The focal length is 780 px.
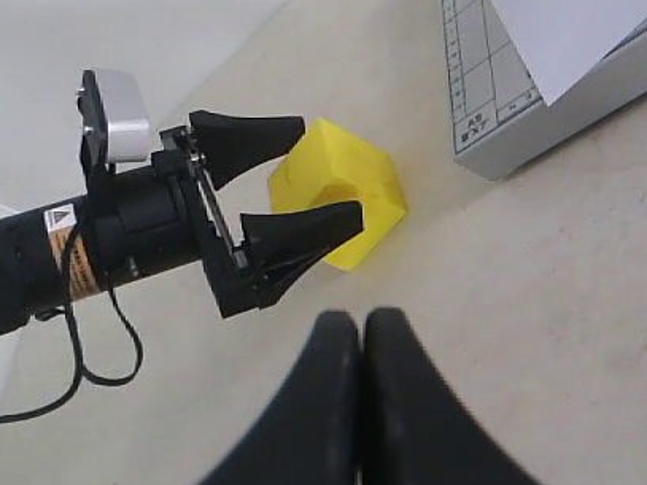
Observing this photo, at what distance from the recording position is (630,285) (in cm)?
34.0

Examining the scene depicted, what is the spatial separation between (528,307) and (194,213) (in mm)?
178

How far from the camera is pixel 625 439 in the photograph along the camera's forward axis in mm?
319

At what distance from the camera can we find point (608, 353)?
33.8cm

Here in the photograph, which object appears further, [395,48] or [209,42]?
[209,42]

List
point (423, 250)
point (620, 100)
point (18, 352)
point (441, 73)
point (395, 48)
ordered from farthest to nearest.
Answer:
point (18, 352) → point (395, 48) → point (441, 73) → point (423, 250) → point (620, 100)

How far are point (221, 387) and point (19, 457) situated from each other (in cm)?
43.2

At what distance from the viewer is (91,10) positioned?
31.65 inches

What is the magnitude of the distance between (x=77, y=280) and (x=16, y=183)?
689 millimetres

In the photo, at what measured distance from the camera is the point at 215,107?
2.780ft

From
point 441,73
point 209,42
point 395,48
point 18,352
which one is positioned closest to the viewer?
point 441,73

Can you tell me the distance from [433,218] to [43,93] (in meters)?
0.61

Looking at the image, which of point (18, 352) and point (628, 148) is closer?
point (628, 148)

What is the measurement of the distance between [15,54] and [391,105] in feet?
1.65

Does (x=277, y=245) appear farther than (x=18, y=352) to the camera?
No

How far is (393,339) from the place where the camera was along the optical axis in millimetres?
107

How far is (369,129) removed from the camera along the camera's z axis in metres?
0.57

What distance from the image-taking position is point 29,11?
80.8cm

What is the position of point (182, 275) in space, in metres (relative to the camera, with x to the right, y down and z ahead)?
(-0.131, 0.030, 0.746)

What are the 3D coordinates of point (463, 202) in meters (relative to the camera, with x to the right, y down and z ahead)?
(0.081, -0.023, 0.450)

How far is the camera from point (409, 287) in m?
0.47

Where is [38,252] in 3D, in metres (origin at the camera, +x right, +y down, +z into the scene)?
(-0.150, 0.004, 0.427)

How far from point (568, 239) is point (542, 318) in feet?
0.13
